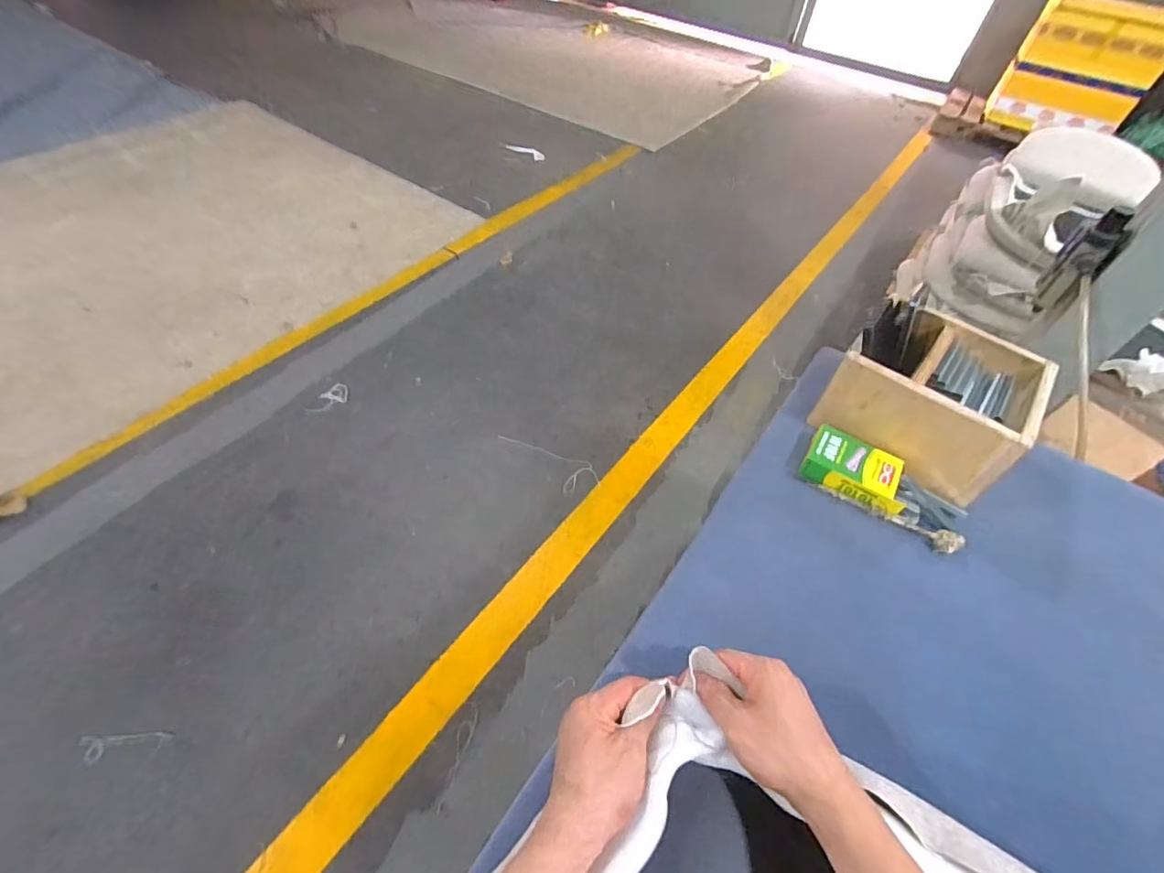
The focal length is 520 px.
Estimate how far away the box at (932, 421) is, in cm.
70.8
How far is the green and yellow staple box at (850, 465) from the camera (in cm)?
68.5
